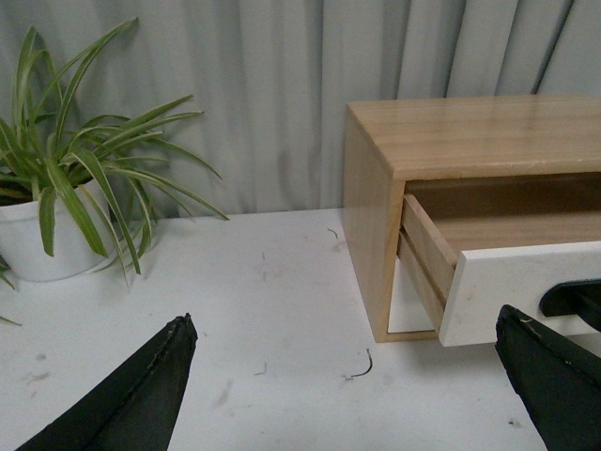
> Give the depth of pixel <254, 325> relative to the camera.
45.2 centimetres.
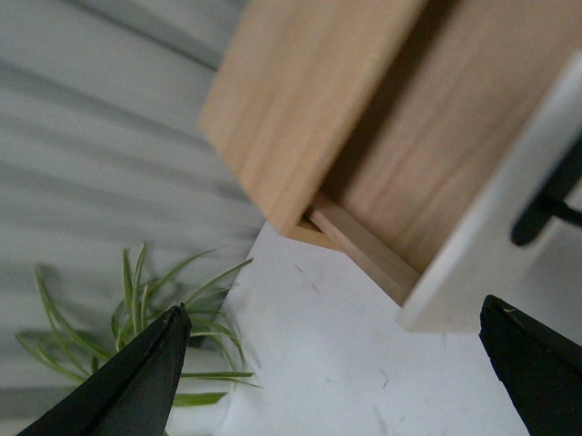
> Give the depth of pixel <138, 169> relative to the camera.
50.1 centimetres.
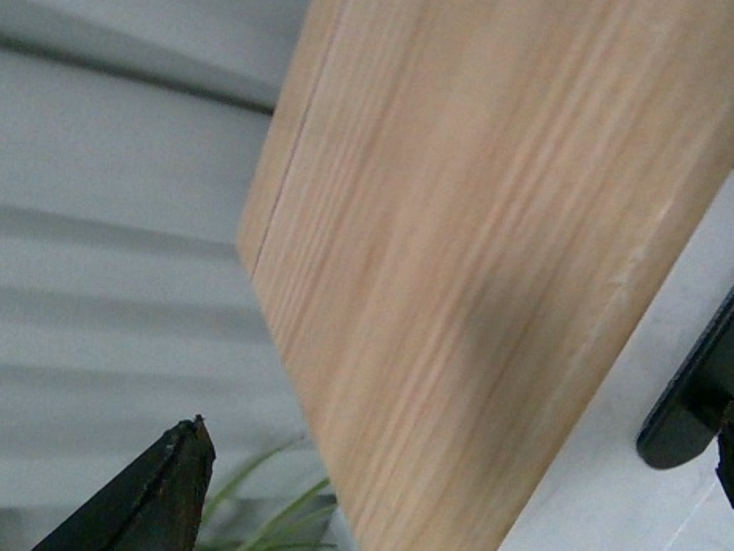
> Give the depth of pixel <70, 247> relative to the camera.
40.9 centimetres.
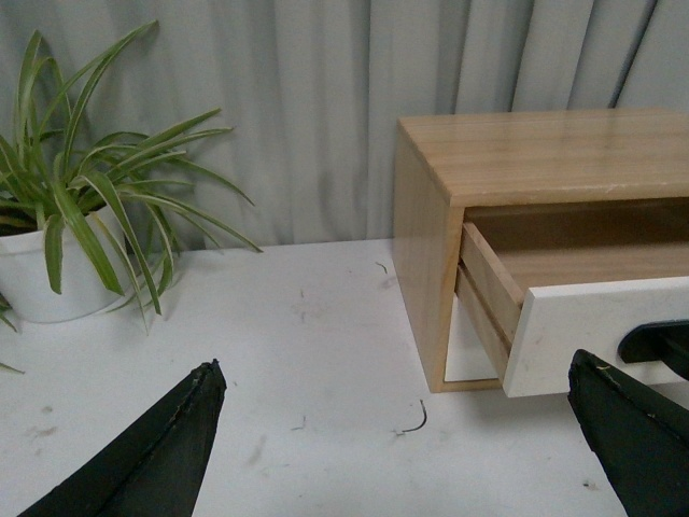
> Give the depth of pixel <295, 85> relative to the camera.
55.0 centimetres.
